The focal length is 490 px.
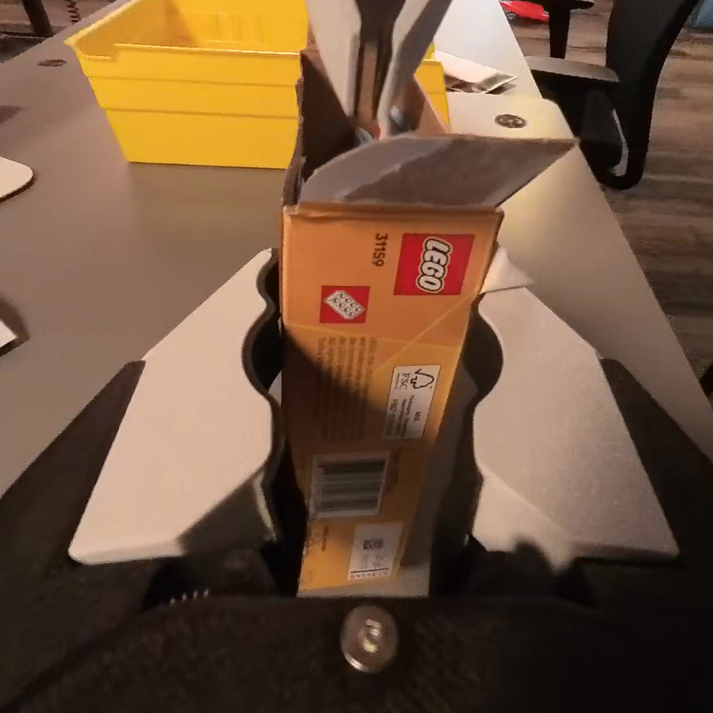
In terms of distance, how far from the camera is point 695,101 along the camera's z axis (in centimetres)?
228.8

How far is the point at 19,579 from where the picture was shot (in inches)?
2.51

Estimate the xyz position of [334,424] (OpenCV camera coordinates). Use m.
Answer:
(-0.006, 0.016, 0.134)

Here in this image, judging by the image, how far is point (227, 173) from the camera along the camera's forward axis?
1.392 feet

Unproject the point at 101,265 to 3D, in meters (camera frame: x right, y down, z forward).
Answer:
(-0.175, -0.066, 0.342)

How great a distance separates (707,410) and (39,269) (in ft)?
1.39

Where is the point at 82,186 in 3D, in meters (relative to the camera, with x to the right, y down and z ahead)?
(-0.228, -0.146, 0.406)

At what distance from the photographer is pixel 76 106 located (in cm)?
50.8

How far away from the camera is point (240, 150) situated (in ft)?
1.36

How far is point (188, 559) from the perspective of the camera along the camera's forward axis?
6.6 centimetres

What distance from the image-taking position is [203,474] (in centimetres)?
7.4

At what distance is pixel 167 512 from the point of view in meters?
0.07

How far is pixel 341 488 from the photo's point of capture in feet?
0.50
